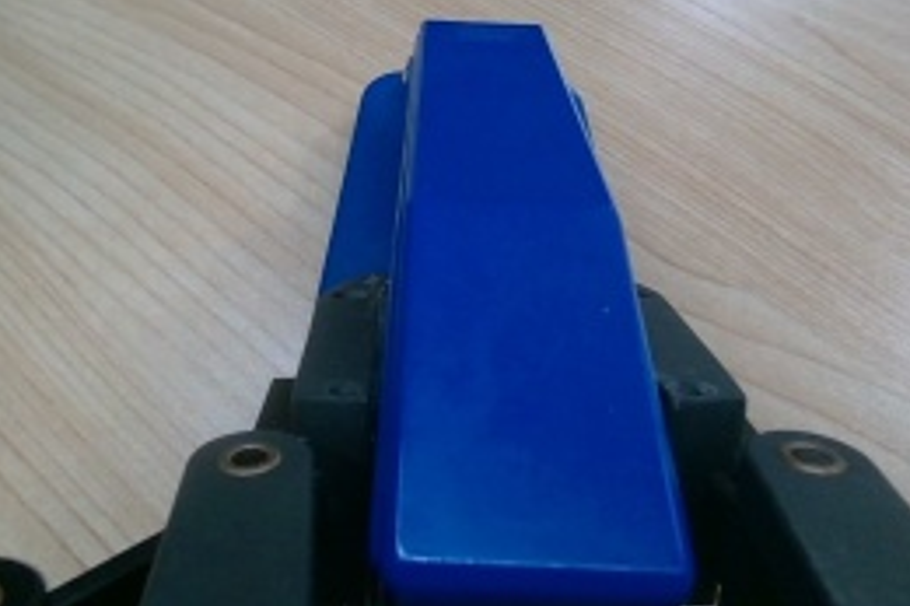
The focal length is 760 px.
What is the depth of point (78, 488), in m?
0.120
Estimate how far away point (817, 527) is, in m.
0.062
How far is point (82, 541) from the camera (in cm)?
11.5
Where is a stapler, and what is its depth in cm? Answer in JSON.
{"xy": [498, 197], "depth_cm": 9.2}
